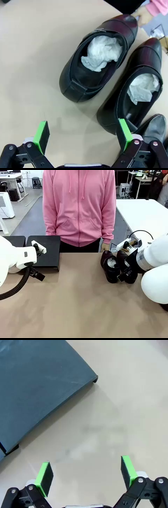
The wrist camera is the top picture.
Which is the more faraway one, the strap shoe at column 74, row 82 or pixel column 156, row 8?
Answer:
Pixel column 156, row 8
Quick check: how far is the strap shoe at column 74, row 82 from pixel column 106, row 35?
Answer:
0.096m
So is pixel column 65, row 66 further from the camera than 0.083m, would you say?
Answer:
Yes
